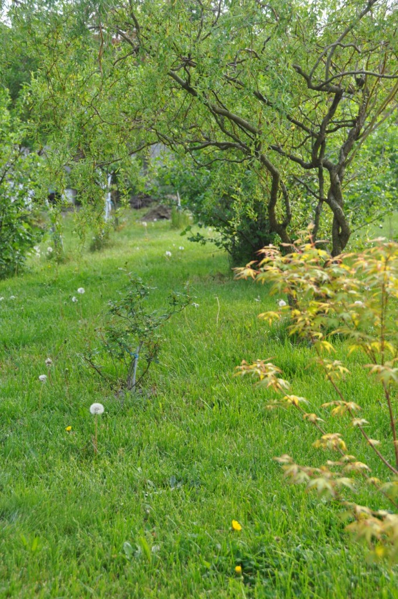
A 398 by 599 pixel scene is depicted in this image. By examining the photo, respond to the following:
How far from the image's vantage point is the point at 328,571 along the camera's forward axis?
227cm

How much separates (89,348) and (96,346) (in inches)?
20.3

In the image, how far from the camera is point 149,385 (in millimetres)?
4227

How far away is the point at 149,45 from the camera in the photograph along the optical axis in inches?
141

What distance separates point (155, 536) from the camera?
2.57 m

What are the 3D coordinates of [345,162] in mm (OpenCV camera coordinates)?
(1437, -1345, 5125)

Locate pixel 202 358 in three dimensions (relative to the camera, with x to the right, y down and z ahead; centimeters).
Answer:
(3, 51, 450)

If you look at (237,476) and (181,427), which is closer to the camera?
(237,476)

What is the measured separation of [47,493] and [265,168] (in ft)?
11.9

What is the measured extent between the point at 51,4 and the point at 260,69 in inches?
56.5

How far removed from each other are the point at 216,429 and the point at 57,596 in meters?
1.53

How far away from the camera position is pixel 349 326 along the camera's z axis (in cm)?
245

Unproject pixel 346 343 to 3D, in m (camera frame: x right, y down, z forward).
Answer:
(1.32, 0.40, 4.66)

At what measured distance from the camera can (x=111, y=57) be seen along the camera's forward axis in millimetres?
3900

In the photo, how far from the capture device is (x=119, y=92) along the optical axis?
13.0 feet

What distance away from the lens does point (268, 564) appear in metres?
2.38

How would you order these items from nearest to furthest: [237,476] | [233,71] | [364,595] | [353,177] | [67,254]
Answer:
1. [364,595]
2. [237,476]
3. [233,71]
4. [353,177]
5. [67,254]

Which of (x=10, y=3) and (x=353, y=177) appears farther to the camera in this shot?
(x=353, y=177)

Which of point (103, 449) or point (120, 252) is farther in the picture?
point (120, 252)

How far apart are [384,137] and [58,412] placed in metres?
6.12

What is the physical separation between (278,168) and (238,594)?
3.62 meters

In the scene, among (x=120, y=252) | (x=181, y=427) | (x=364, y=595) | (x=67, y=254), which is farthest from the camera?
(x=120, y=252)

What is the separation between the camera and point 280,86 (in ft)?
11.2
